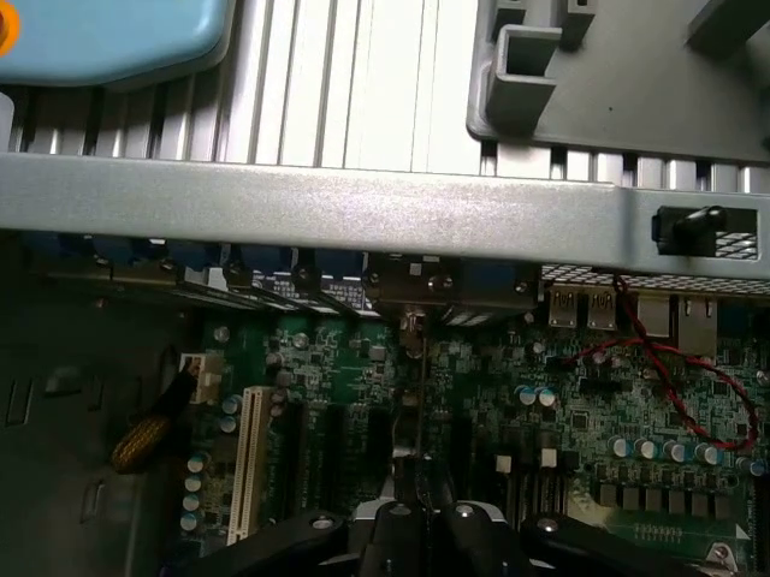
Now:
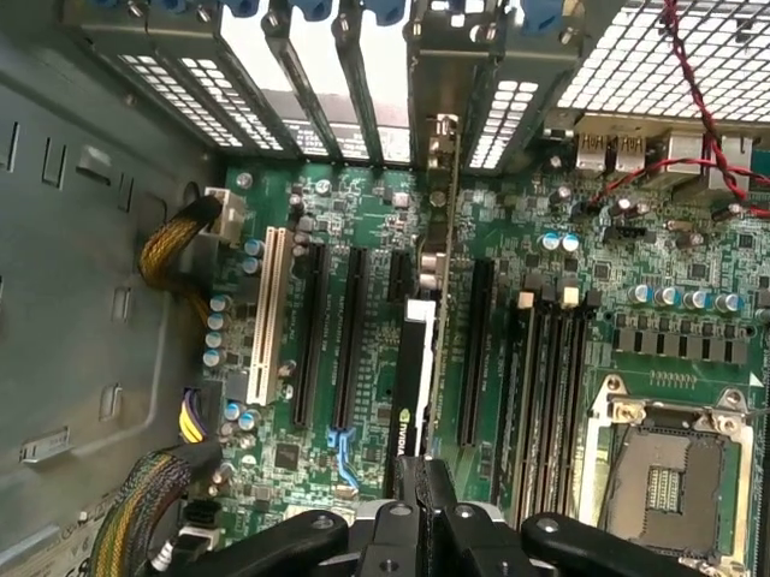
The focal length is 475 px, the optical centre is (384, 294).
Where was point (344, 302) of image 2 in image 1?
[323, 457]
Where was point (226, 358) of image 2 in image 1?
[205, 518]
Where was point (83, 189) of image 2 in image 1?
[51, 409]
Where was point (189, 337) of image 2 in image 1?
[166, 500]
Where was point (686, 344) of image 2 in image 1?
[668, 497]
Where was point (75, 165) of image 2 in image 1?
[42, 393]
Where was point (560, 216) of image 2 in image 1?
[536, 366]
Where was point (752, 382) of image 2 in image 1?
[738, 535]
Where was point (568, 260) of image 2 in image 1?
[546, 411]
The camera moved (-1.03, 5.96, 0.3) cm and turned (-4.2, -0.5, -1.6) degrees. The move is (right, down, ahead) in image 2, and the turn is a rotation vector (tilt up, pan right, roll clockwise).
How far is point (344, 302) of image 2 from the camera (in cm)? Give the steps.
In image 1: (323, 457)
Lens distortion: small
Corrected for the turn = (323, 457) rotated by (4.2, 0.5, 1.6) degrees = (325, 417)
Shift in y = 417 - 302 = 115 px
Pixels from centre = 417 - 294 = 123 px
Depth = (focal length × move down - pixels from centre × move ahead) / shift = (475 × 5.96 - 123 × 0.3) / 115 = (2831 - 36.9) / 115 = 2794.1 / 115 = 24.3 cm
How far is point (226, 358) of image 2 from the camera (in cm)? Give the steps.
In image 1: (205, 518)
Lens distortion: small
Corrected for the turn = (205, 518) rotated by (4.2, 0.5, 1.6) degrees = (210, 471)
Shift in y = 471 - 358 = 113 px
Pixels from centre = 471 - 294 = 177 px
Depth = (focal length × move down - pixels from centre × move ahead) / shift = (475 × 5.96 - 177 × 0.3) / 113 = (2831 - 53.1) / 113 = 2777.9 / 113 = 24.6 cm
